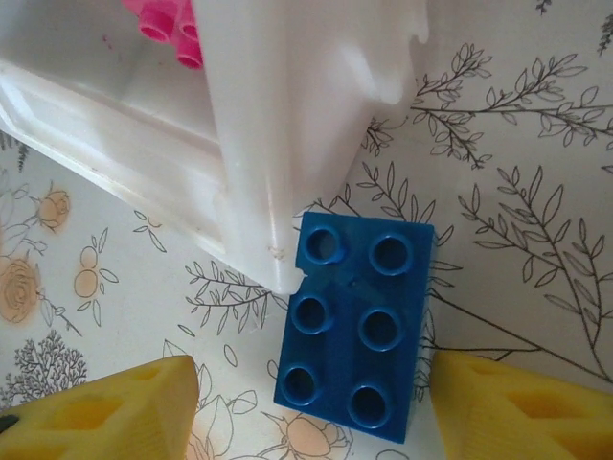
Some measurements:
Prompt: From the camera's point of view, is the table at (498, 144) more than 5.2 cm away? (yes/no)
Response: yes

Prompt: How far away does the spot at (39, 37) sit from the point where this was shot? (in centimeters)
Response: 11.4 cm.

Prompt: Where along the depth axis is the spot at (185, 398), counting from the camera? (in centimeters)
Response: 8.6 cm from the camera.

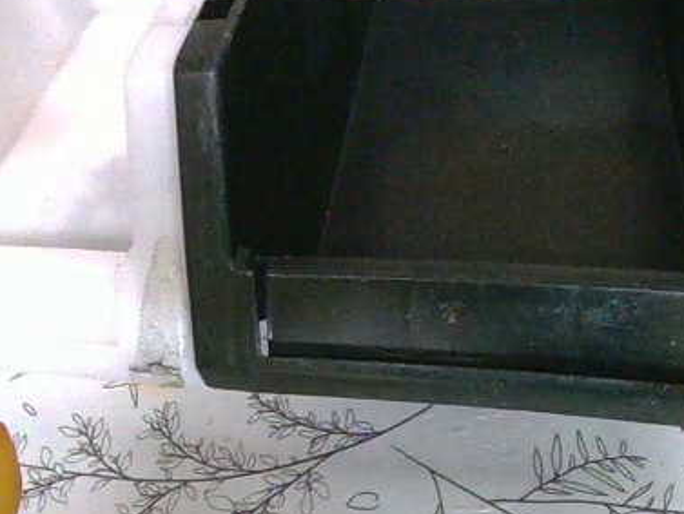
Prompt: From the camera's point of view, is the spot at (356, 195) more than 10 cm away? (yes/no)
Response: yes

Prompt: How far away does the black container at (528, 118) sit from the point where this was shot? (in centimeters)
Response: 21.4 cm.

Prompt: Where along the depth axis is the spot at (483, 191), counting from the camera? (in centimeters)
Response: 20.1 cm from the camera.

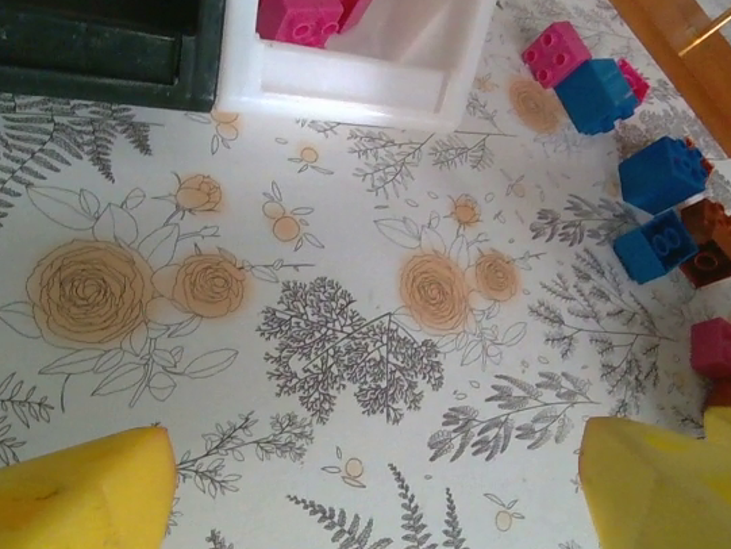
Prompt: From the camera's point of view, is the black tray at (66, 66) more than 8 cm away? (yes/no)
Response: yes

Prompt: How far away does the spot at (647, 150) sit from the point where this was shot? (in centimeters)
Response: 34.9 cm.

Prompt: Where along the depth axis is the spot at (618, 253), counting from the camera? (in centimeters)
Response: 32.8 cm from the camera.

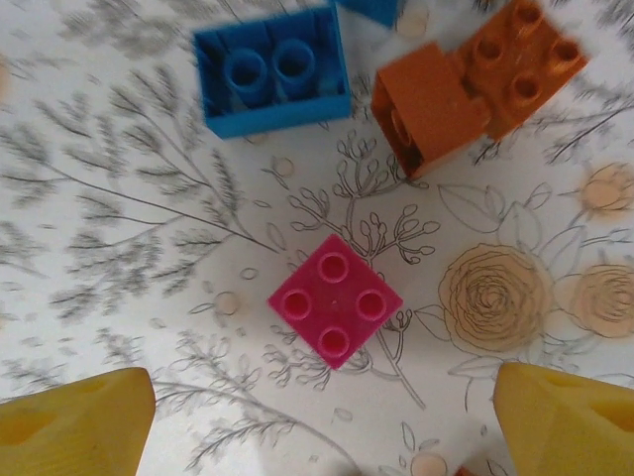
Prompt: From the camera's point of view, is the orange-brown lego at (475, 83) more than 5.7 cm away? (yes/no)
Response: yes

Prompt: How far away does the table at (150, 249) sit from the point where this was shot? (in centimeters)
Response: 14.7 cm.

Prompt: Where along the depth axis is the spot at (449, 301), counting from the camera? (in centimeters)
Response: 13.9 cm from the camera.

